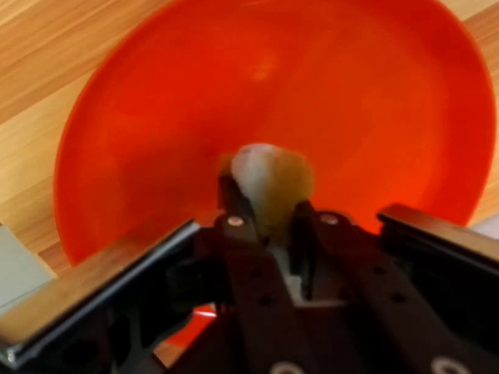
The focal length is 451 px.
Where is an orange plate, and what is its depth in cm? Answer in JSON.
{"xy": [375, 54], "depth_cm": 17.7}
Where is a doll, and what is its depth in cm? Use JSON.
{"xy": [270, 180], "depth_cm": 15.2}
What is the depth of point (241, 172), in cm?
15.6
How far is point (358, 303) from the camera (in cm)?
9.1
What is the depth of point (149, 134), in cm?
18.4
